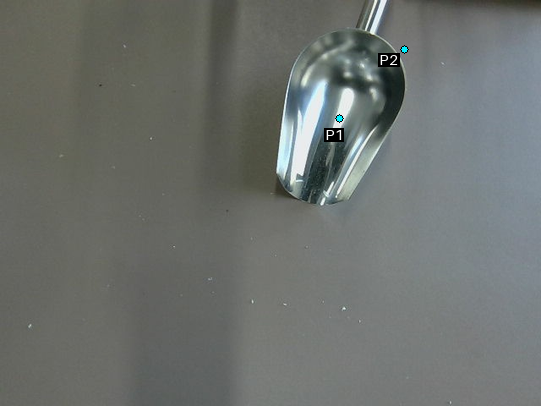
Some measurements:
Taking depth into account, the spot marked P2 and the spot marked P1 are 106 mm apart.
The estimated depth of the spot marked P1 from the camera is 336 mm.
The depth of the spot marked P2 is 371 mm.
